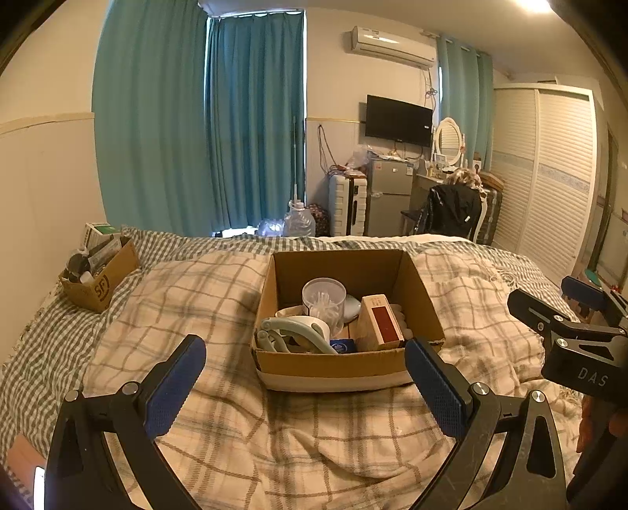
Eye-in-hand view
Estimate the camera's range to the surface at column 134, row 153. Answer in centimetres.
86.7 centimetres

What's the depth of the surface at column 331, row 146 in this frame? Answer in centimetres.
212.0 centimetres

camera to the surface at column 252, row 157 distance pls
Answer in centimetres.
213.0 centimetres

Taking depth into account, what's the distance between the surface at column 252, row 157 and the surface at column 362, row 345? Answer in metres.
2.257 metres

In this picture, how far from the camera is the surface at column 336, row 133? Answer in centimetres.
205.3 centimetres

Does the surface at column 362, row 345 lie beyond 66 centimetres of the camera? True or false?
false

